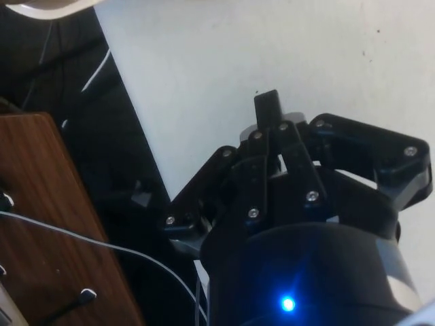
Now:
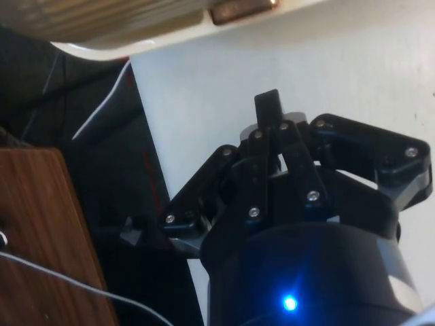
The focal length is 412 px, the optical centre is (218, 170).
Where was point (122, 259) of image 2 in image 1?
[134, 221]
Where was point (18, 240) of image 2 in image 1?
[23, 202]
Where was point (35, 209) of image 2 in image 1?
[34, 171]
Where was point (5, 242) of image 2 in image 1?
[12, 204]
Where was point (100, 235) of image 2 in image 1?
[112, 199]
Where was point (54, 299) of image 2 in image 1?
[62, 254]
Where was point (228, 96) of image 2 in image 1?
[190, 49]
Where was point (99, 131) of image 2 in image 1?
[101, 98]
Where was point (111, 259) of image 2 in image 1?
[124, 221]
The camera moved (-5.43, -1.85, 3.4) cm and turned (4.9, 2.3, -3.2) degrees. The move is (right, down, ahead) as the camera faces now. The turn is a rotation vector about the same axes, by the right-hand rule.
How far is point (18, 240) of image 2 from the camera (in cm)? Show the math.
Same point in image 1: (23, 202)
Lens distortion: small
Without the rotation = (23, 202) rotated by (-4.9, -2.3, 3.2) degrees = (-2, 227)
Parallax in x = -2 − 18 = -20 px
Pixels from centre = -2 − 218 = -220 px
Depth = (focal length × move right − pixels from centre × move ahead) ÷ parallax = (412 × (-5.43) − (-220) × 3.4) ÷ (-20) = (-2237.16 − (-748)) ÷ (-20) = -1489.16 ÷ (-20) = 74.5 cm
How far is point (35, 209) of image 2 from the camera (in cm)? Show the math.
Same point in image 1: (34, 171)
Lens distortion: small
Without the rotation = (34, 171) rotated by (-4.9, -2.3, 3.2) degrees = (12, 196)
Parallax in x = 12 − 35 = -23 px
Pixels from centre = 12 − 218 = -206 px
Depth = (focal length × move right − pixels from centre × move ahead) ÷ parallax = (412 × (-5.43) − (-206) × 3.4) ÷ (-23) = (-2237.16 − (-700.4)) ÷ (-23) = -1536.76 ÷ (-23) = 66.8 cm
